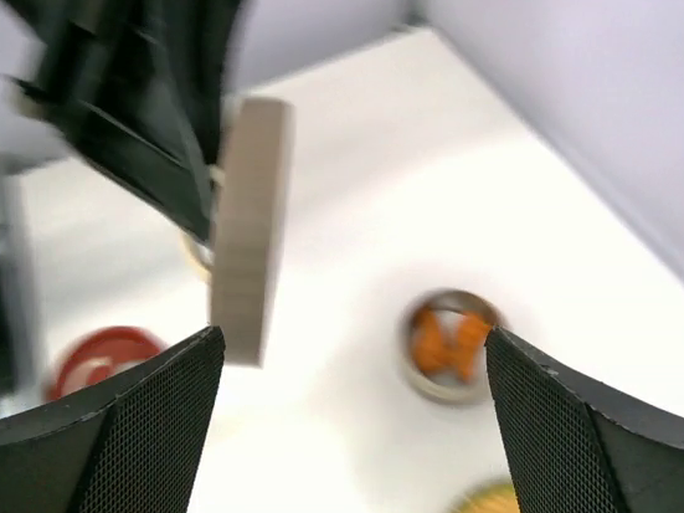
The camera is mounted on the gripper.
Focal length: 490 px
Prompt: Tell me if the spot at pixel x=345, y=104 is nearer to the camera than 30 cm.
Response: No

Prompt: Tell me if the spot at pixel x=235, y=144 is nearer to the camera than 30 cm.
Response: Yes

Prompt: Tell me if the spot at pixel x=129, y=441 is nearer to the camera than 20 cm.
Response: Yes

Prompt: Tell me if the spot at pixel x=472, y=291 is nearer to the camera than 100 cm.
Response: Yes

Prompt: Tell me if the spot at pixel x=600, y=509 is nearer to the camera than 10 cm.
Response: Yes

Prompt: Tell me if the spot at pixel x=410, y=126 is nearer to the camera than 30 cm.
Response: No

